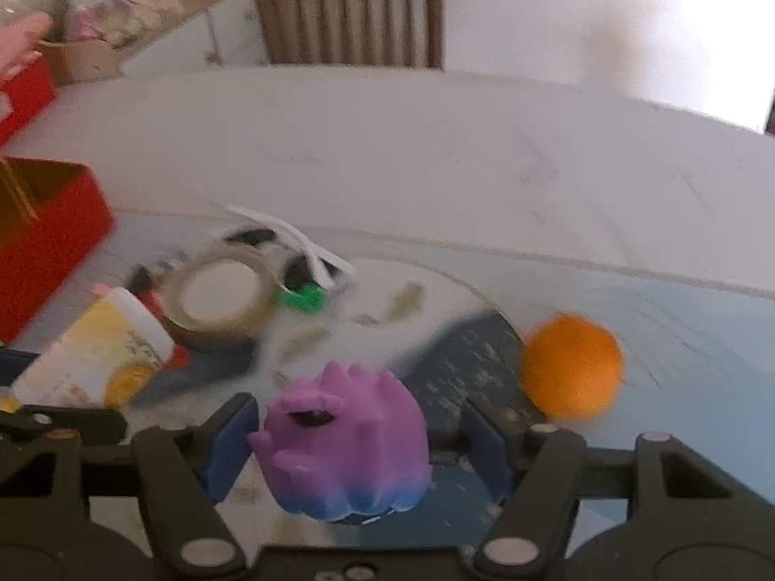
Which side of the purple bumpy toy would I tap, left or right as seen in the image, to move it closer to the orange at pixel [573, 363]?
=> Left
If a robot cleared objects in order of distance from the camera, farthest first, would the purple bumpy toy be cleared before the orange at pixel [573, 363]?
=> No
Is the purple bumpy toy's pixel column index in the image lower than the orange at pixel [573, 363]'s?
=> Yes
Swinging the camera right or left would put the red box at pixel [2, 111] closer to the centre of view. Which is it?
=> Left
